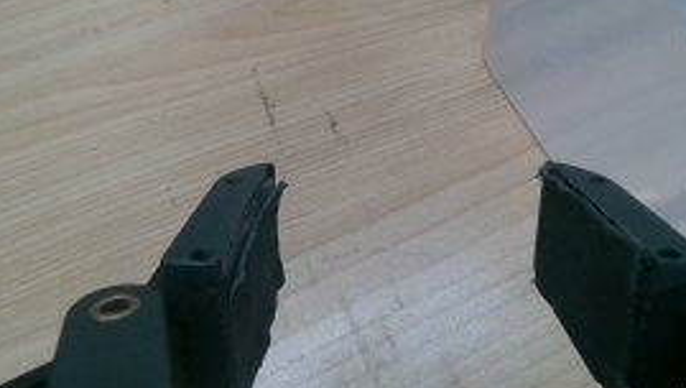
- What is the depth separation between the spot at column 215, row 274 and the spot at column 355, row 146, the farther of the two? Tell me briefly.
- 0.131 m.
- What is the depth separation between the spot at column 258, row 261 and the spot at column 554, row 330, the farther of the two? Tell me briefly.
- 0.080 m.
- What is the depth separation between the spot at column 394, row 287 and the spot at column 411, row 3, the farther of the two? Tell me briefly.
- 0.052 m.
